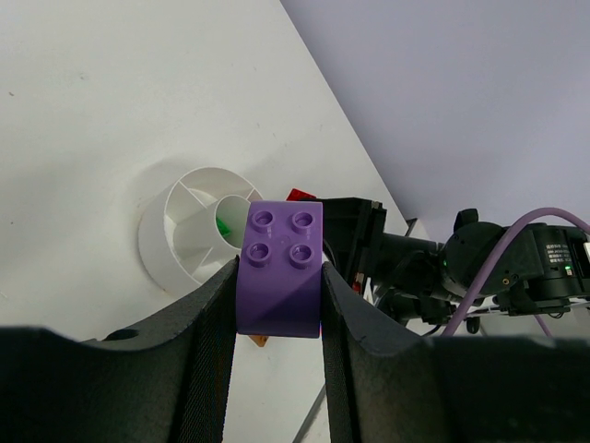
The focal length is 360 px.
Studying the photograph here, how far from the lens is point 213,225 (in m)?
0.373

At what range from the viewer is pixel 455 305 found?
2.015ft

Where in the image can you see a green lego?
(222,226)

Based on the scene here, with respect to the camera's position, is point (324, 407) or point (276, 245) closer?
point (276, 245)

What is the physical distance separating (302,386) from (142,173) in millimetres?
383

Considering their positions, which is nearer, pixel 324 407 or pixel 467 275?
pixel 467 275

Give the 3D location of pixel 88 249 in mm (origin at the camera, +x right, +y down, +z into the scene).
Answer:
(-223, 28, 391)

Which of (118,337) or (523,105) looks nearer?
(118,337)

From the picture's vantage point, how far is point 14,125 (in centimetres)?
37.2

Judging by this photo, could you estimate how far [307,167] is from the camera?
2.288ft

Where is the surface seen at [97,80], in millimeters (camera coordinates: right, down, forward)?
(-247, -180, 449)

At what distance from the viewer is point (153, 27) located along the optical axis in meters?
0.532

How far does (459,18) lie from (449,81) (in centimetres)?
11.6

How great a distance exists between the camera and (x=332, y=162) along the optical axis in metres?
0.762

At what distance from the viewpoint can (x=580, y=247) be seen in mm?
341

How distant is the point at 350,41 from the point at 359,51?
29 millimetres

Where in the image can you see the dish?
[175, 242]

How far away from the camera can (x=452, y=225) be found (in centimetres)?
91.6

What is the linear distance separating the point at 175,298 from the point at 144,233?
92 mm
